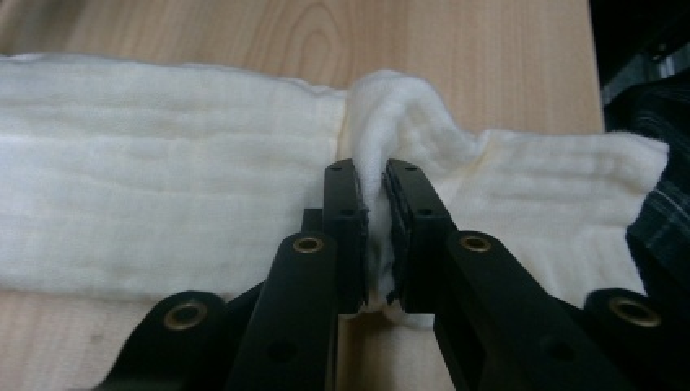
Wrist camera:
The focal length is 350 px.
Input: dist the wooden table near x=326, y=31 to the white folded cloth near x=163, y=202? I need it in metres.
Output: 0.086 m
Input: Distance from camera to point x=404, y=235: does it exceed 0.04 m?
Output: Yep
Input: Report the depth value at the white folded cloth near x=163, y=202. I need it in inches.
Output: 3.6 in
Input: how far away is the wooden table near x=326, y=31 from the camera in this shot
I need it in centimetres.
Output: 13.3 cm
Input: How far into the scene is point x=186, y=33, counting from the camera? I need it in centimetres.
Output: 12.5 cm
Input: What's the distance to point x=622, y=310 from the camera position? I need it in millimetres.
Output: 59 mm
